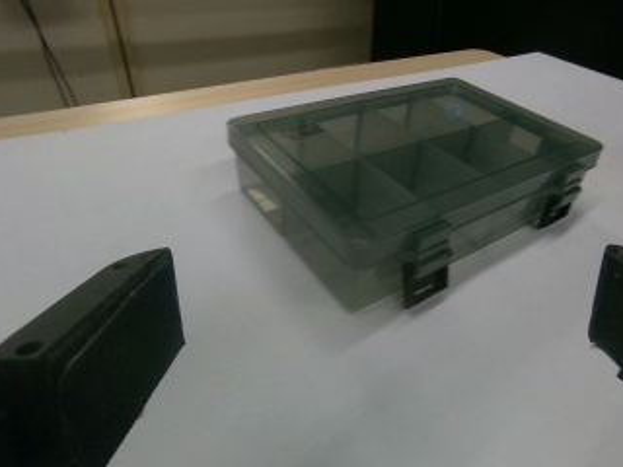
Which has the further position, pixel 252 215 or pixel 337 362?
pixel 252 215

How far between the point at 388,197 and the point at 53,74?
54.26 inches

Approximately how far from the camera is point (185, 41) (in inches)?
56.93

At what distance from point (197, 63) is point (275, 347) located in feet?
4.993

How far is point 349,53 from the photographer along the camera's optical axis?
182.1cm

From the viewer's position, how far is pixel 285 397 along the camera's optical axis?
165 mm

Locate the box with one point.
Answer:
(411, 179)

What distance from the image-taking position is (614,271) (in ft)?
0.265

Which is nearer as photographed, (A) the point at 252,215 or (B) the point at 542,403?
(B) the point at 542,403

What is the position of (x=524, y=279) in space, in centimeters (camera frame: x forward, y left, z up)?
(21.9, -11.5, -2.5)

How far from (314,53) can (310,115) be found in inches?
62.91

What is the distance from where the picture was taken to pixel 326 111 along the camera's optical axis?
0.282 metres

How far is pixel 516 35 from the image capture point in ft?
3.618

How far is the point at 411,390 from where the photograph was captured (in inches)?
6.63

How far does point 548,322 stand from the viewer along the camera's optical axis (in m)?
0.197

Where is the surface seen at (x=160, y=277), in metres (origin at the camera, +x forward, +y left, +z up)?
(0.085, 0.029, -0.009)

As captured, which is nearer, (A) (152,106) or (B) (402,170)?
(B) (402,170)

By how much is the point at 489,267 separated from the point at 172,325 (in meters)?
0.187
